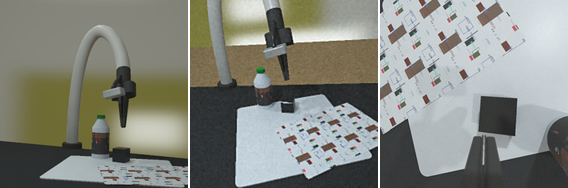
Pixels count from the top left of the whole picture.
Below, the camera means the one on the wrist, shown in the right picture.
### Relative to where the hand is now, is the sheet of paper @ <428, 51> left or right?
left

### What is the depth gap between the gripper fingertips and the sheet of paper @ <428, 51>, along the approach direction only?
0.172m

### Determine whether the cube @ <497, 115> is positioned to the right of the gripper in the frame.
yes

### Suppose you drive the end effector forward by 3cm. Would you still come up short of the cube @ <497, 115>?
yes

